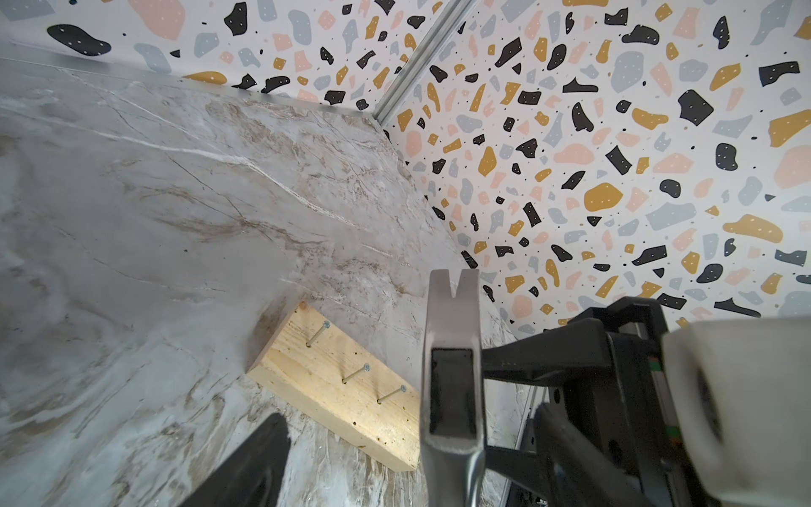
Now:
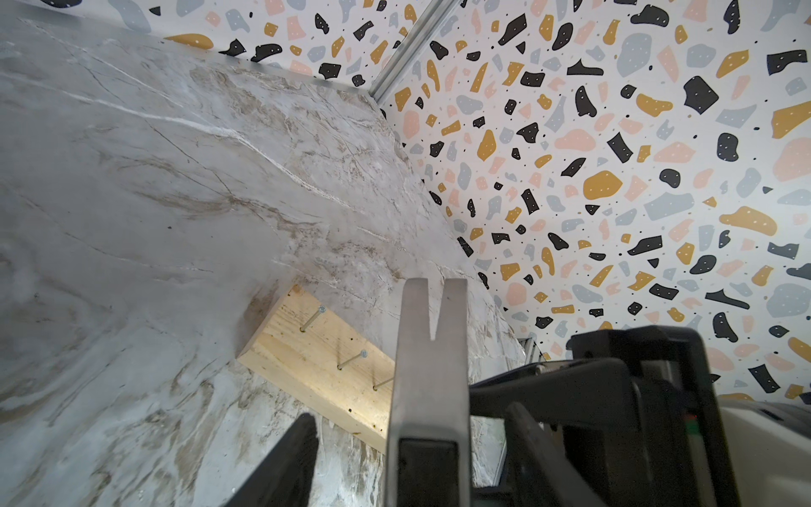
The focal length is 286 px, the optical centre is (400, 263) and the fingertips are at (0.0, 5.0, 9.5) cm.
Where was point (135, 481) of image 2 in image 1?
[152, 490]
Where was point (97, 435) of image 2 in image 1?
[118, 446]
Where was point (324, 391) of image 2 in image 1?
[329, 404]
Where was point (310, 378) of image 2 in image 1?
[316, 392]
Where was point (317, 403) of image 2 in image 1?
[322, 416]
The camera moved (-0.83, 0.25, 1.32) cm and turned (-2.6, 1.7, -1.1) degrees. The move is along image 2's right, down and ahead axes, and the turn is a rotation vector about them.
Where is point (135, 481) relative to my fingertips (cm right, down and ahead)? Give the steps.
Match in image 1: (152, 490)
Lens distortion: small
Corrected for the turn = (152, 490) rotated by (2.6, -1.7, 1.1) degrees = (141, 470)
Shift in y = 470 - 481 = -11 px
Pixels from centre = 470 - 263 = 207 px
Depth = (focal length * move down - pixels from centre * move ahead) / shift = (286 * 0.25 - 207 * 1.32) / (-11) = (71.5 - 273.24) / (-11) = -201.74 / (-11) = 18.3 cm
Right of the camera: about -17.1 cm
Down from the camera: about 13.0 cm
Offset = (right, down, depth) - fingertips = (-17.1, 13.0, 18.3) - (0.0, 5.0, 9.5) = (-17.1, 8.0, 8.8) cm
Between the fingers? no
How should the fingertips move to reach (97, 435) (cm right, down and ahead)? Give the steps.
Match in image 1: (118, 446)
Lens distortion: small
Corrected for the turn = (118, 446) rotated by (2.6, -1.7, 1.1) degrees = (106, 428)
Shift in x = 106 - 97 = 9 px, too small to triangulate
Depth by eye: about 19.0 cm
Right of the camera: about -20.3 cm
Down from the camera: about 10.7 cm
Offset = (right, down, depth) - fingertips = (-20.3, 10.7, 19.0) - (0.0, 5.0, 9.5) = (-20.3, 5.7, 9.5) cm
Between the fingers? no
